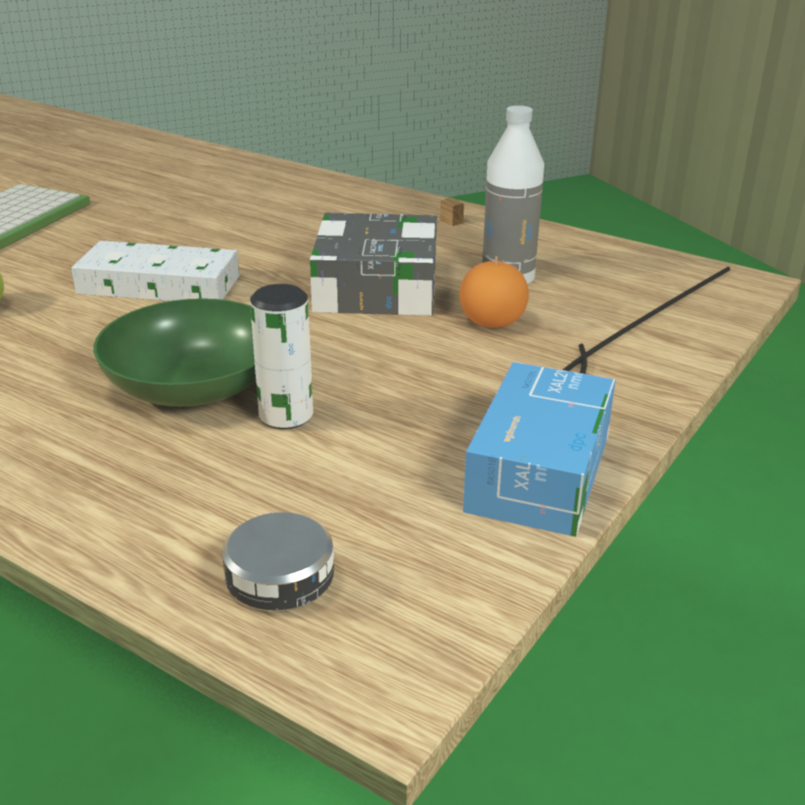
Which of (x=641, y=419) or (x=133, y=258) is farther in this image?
(x=133, y=258)

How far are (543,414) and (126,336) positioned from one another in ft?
1.515

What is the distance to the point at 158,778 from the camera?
1.667m

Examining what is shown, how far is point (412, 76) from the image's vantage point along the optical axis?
372.7 cm

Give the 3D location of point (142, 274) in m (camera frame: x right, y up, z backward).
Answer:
(-0.310, 0.153, -1.199)

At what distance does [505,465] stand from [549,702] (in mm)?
1119

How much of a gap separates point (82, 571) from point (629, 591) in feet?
4.867

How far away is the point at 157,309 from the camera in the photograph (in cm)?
108.6

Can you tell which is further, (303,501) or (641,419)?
(641,419)

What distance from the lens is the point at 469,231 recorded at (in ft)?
4.633

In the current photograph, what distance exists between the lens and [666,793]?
5.415 ft

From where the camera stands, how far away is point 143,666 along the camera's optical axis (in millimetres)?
1880

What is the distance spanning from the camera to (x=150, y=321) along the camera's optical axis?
3.555 feet

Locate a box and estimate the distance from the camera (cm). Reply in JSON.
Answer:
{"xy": [538, 448], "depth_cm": 83.3}

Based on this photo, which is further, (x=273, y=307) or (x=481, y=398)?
(x=481, y=398)

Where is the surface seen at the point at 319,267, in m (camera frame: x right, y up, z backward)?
(-0.095, 0.156, -1.159)

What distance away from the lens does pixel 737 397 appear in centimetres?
273.1

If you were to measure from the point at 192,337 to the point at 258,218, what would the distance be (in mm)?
402
